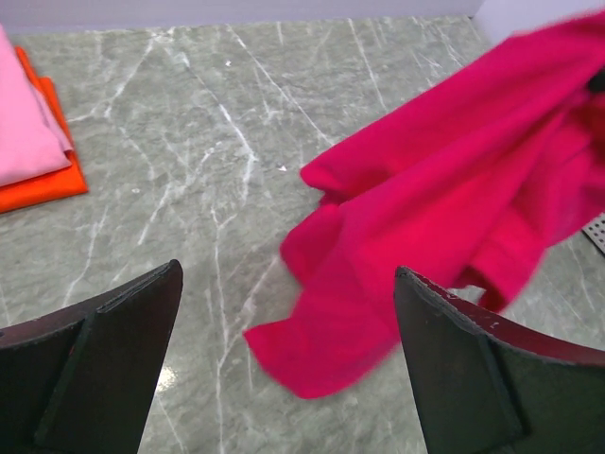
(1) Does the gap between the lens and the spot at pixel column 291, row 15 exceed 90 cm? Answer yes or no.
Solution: No
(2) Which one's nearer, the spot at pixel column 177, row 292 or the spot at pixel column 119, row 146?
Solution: The spot at pixel column 177, row 292 is nearer.
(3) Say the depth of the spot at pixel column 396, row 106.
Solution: That's 59.8 cm.
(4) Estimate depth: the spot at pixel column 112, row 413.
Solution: 9.6 cm from the camera.
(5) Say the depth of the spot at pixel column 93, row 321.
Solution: It's roughly 8.7 cm from the lens.
